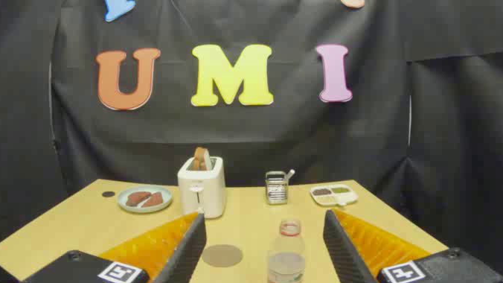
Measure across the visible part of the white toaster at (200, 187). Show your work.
True span ≈ 13.2 cm
Edge pixels: (178, 187), (225, 187)
Span in the image = 225 - 178 = 47 px
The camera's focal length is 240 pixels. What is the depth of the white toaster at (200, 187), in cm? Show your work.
Depth = focal length * true span / span in the image = 240 * 13.2 / 47 = 67.4 cm
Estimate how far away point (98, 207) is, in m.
0.632
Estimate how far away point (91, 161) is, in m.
0.952
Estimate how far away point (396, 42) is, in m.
1.086
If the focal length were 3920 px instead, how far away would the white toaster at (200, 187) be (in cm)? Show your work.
Depth = focal length * true span / span in the image = 3920 * 13.2 / 47 = 1100.9 cm
